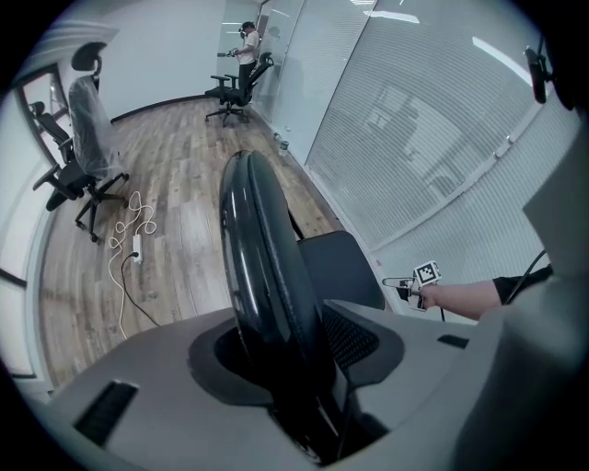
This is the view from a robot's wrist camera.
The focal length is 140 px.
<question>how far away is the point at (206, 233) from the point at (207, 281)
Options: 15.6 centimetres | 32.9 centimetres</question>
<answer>32.9 centimetres</answer>
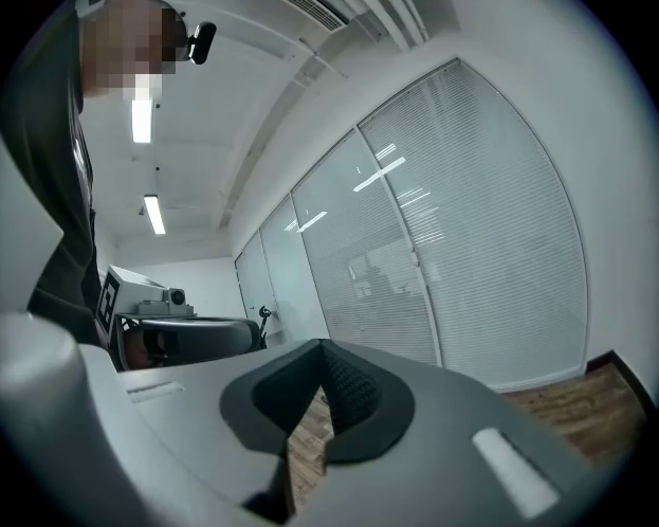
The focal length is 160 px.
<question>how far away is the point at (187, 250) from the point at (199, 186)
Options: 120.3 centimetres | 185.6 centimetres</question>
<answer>185.6 centimetres</answer>
